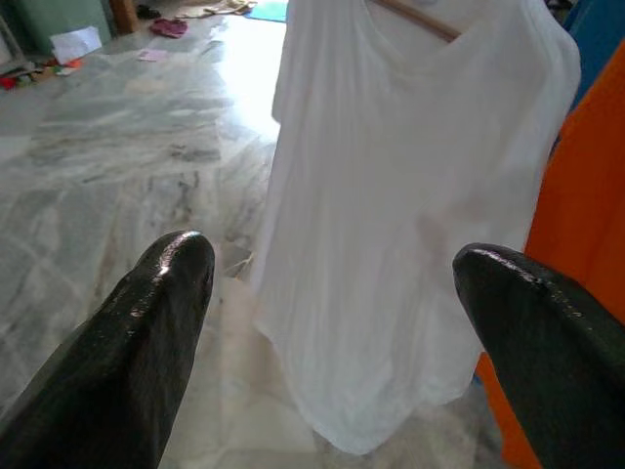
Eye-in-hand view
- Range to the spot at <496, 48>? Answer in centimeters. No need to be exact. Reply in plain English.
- The camera is separated from the spot at <496, 48> by 27cm.
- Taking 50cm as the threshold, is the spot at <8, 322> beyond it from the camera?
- yes
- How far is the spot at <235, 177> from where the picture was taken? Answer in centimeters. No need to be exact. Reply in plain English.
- The spot at <235, 177> is at a depth of 121cm.
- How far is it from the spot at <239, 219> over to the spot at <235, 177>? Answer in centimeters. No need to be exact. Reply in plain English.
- Going straight from the spot at <239, 219> to the spot at <235, 177> covers 18cm.
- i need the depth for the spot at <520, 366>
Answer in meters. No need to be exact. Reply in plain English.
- The camera sees the spot at <520, 366> at a depth of 0.08m.
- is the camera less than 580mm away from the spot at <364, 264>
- yes
